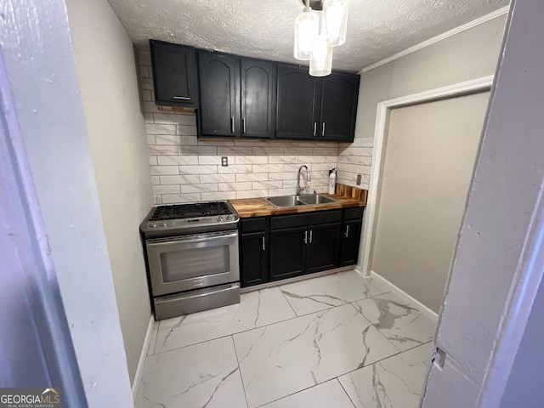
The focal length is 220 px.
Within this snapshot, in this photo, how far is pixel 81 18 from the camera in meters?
0.95

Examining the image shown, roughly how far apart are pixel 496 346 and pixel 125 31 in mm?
2490

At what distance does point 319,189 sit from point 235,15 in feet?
6.51

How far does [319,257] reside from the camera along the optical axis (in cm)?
247

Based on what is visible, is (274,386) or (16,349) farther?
(274,386)

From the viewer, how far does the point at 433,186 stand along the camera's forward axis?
1.89 m

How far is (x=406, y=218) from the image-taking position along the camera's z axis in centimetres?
216

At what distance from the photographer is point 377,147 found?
2271 mm

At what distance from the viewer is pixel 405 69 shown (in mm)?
1951

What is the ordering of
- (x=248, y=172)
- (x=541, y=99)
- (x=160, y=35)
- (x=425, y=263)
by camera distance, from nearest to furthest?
(x=541, y=99)
(x=160, y=35)
(x=425, y=263)
(x=248, y=172)

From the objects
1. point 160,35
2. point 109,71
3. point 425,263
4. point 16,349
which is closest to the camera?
point 16,349

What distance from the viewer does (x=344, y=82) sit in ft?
7.86

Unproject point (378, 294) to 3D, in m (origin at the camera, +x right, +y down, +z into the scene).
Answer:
(1.11, 0.94, 2.28)

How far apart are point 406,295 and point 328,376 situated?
1.25 meters

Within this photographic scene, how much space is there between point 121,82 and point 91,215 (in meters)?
1.55

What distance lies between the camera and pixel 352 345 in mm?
1658

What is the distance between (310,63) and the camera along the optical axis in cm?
129

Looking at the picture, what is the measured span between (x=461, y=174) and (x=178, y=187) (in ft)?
8.32

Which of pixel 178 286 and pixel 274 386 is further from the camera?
pixel 178 286

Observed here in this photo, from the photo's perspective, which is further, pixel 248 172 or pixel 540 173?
pixel 248 172

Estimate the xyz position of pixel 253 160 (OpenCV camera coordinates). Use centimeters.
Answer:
(-21, -51, 254)

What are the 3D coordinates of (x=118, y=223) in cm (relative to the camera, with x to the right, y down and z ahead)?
(-86, 11, 122)

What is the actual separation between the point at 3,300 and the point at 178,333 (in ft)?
5.92
